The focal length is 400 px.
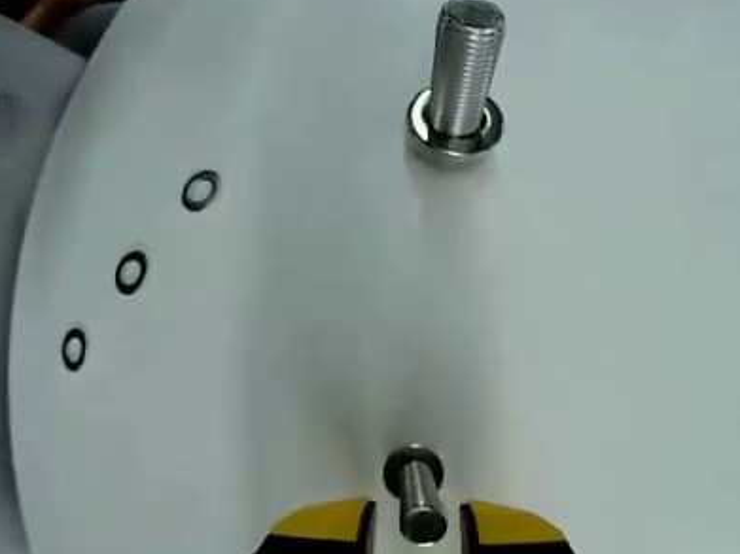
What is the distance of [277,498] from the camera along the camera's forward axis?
11.9cm

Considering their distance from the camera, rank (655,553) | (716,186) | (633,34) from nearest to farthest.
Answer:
(655,553)
(716,186)
(633,34)

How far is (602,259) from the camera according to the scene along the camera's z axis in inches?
5.30

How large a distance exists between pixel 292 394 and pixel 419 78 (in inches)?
5.56

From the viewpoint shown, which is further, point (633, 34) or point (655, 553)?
point (633, 34)

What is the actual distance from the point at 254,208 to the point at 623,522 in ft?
0.607

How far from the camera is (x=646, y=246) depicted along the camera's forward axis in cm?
13.5

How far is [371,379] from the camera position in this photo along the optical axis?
0.129m

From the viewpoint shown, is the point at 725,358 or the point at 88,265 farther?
the point at 88,265

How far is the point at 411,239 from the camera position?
5.58 inches

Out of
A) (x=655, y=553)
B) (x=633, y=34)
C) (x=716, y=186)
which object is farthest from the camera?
(x=633, y=34)

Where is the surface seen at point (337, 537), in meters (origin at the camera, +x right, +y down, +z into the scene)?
(-0.008, 0.058, 0.077)

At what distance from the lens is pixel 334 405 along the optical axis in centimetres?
12.7

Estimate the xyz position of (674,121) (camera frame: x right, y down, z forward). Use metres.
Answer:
(0.153, -0.088, 0.153)

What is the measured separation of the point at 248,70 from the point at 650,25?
0.248 meters

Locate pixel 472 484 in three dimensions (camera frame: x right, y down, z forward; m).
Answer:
(0.033, 0.068, 0.116)

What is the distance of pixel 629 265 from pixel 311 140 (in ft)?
0.446

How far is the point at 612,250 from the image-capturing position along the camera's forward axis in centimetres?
13.5

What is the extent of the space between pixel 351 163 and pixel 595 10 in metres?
0.192

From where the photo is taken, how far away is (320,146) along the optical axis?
156 mm

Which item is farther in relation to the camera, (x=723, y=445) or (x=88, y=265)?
(x=88, y=265)

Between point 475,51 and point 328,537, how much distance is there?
0.129 meters

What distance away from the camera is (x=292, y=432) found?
126 millimetres
